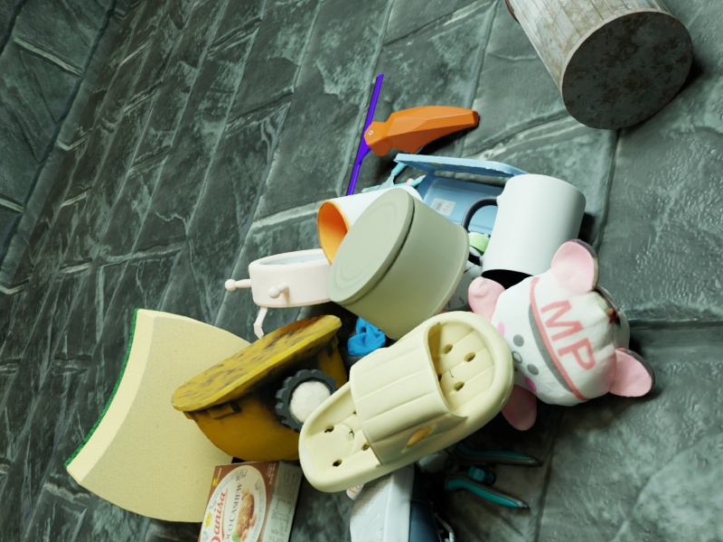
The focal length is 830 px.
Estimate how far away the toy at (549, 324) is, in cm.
73.1
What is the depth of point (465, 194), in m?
0.880
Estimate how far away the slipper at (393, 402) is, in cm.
73.2
